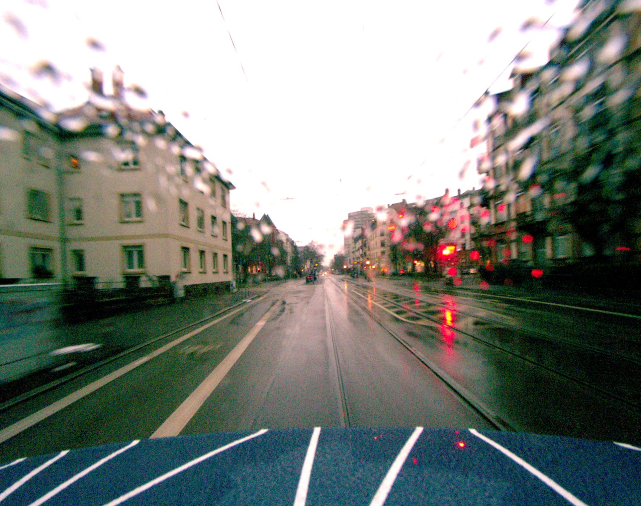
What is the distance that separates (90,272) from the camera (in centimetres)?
1733

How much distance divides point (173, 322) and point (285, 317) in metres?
4.08

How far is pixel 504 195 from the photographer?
28.7 m

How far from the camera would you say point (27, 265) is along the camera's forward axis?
14988mm

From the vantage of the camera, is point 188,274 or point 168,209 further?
point 188,274

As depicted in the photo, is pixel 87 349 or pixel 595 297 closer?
pixel 87 349

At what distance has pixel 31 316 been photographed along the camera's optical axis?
16.5ft

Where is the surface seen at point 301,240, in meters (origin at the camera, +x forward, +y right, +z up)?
(62.91, -3.86, 2.47)

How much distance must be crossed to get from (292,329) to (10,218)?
15442 mm

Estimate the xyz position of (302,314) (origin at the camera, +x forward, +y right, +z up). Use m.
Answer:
(11.87, -0.71, -2.47)

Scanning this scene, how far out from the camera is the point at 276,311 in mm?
13020

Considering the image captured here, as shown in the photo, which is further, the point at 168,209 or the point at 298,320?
the point at 168,209

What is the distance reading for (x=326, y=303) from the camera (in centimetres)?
1528

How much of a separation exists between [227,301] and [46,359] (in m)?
14.7

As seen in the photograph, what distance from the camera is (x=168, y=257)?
1733 cm

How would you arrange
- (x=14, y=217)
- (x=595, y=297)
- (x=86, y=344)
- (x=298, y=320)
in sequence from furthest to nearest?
1. (x=14, y=217)
2. (x=595, y=297)
3. (x=298, y=320)
4. (x=86, y=344)

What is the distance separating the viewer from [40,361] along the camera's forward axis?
510 cm

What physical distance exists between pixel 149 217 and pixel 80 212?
16.6ft

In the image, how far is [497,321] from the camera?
835 centimetres

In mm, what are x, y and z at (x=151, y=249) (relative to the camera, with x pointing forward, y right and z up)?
(17366, -9731, 176)

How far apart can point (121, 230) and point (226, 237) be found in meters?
11.0

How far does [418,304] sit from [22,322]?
1199 cm

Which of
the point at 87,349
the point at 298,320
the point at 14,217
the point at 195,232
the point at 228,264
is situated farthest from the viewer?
the point at 228,264
